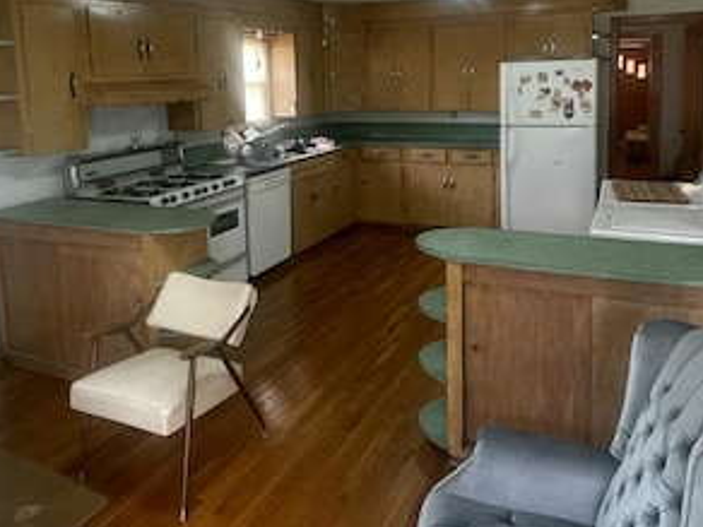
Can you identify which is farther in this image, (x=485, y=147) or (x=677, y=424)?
(x=485, y=147)

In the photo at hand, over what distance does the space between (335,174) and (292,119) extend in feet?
2.34

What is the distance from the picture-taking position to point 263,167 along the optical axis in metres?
4.89

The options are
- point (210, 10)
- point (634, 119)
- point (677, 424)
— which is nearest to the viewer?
point (677, 424)

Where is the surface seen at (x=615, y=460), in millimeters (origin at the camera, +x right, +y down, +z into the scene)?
(725, 511, 1786)

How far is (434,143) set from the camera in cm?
603

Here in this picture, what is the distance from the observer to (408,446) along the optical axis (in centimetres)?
283

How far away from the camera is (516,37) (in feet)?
17.7

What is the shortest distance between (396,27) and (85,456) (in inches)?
187

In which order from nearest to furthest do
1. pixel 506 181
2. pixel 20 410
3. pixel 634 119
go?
pixel 20 410
pixel 506 181
pixel 634 119

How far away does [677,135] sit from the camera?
259 inches

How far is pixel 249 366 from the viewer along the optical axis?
362cm

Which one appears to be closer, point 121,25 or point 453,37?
point 121,25

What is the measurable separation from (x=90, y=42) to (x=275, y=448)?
8.21 ft

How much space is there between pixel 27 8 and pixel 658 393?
11.1 ft

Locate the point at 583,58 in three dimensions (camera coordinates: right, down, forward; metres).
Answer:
(1.99, -1.78, 4.90)

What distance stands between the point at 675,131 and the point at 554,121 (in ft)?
8.95

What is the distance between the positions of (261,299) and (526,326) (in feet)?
8.31

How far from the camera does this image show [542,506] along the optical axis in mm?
1793

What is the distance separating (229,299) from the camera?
108 inches

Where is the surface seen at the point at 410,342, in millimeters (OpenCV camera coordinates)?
(361, 426, 3815)

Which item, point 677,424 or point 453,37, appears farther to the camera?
point 453,37

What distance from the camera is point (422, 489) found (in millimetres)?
2574
